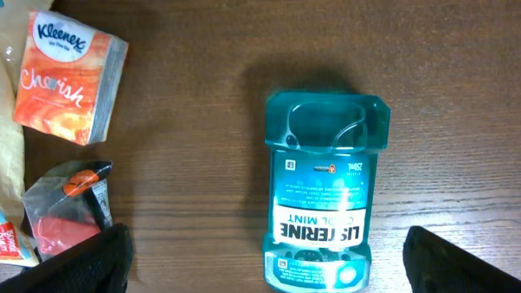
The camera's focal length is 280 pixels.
<question>To swap the bottle at x=325, y=127 and the orange tissue pack, which way should someone at the camera slide the orange tissue pack, right or left?</question>
<answer>right</answer>
<question>Is the gripper's horizontal pixel coordinate smaller or larger than the orange tissue pack's, when x is measured from the left edge of the camera image?</question>
<answer>larger</answer>
<question>With a gradient filter shading the upper part of the frame, which of the orange tissue pack or the bottle at x=325, y=127 receives heavier shading?</question>
<answer>the orange tissue pack</answer>
<question>After rotating the image 180 degrees, would the bottle at x=325, y=127 be shown lower than the orange tissue pack?</question>
<answer>no</answer>
